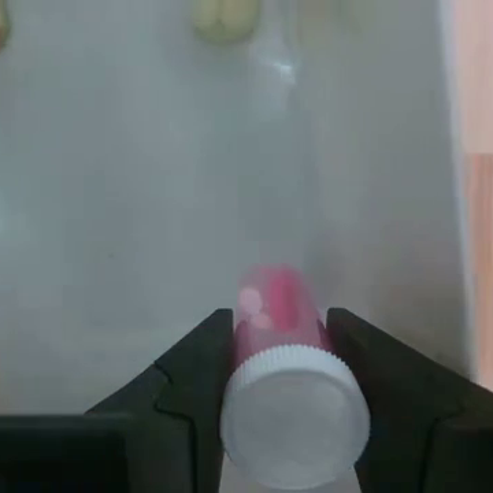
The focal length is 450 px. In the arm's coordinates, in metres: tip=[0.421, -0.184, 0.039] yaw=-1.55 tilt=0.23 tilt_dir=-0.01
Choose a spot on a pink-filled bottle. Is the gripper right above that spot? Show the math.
Pink-filled bottle: pixel (291, 401)
Where the gripper would land: (280, 324)
Error right in the image: about -0.002 m
Error up in the image: about -0.001 m
Image right, in the arm's axes = (cos(yaw), sin(yaw)) = (cos(-1.55), sin(-1.55)) = (0.021, -1.000)
Image up, in the arm's axes = (-sin(yaw), cos(yaw)) = (1.000, 0.021)
Move = error right * image right + error up * image up = -0.002 * (0.021, -1.000) + (-0.001) * (1.000, 0.021) = (-0.001, 0.002) m
Goal = tip + move = (0.421, -0.184) + (-0.001, 0.002) = (0.420, -0.182) m
Length of the move = sqrt((-0.001)^2 + 0.002^2) = 0.002 m
Lined up (within 0.02 m)? 0.002 < 0.02, so yes
